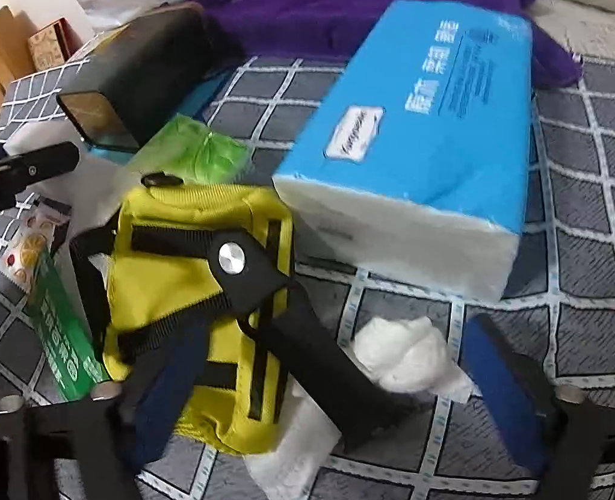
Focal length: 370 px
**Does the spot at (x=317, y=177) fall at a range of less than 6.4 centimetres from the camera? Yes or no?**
no

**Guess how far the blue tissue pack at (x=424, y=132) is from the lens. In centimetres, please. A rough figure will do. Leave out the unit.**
12

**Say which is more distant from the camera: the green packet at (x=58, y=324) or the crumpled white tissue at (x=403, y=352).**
green packet

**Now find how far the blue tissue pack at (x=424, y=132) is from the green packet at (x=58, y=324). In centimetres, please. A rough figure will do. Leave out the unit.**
20

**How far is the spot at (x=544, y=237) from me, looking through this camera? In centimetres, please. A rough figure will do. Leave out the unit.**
14

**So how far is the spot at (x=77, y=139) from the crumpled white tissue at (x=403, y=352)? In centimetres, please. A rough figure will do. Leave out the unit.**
22

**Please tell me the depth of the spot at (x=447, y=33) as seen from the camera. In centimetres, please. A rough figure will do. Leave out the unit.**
15

